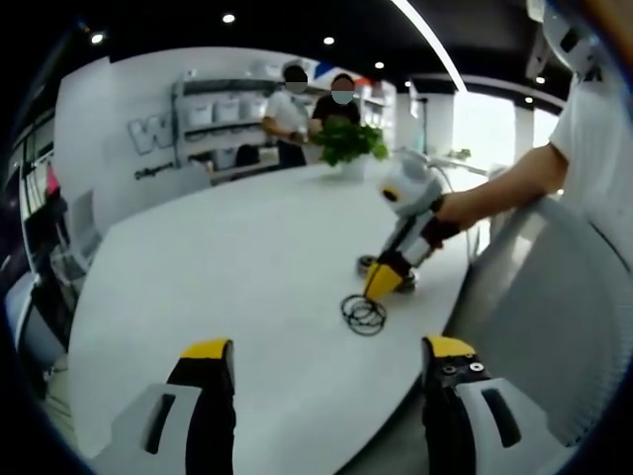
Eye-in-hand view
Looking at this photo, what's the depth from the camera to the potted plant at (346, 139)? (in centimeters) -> 84.1 cm
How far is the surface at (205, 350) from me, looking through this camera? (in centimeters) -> 8.4 cm
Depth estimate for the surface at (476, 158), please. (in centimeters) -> 352.6 cm
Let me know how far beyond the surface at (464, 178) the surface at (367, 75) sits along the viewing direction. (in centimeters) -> 209.4 cm
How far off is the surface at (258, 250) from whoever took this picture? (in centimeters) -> 40.1 cm
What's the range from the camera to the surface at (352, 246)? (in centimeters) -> 40.5 cm
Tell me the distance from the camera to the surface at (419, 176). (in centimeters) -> 23.4 cm
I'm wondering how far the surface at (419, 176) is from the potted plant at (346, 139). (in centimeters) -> 71.3 cm
